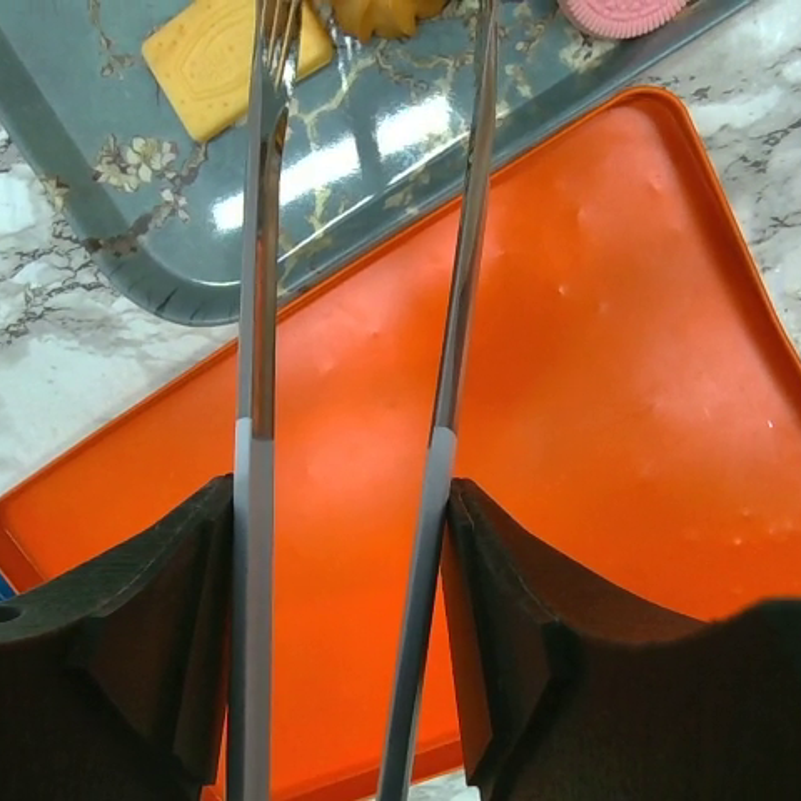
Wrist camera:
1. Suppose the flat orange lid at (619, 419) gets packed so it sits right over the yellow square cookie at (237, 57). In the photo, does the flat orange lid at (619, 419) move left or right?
left
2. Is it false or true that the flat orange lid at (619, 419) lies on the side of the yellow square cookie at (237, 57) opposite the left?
true
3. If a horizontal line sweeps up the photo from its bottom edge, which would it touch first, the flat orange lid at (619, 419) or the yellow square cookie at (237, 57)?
the flat orange lid
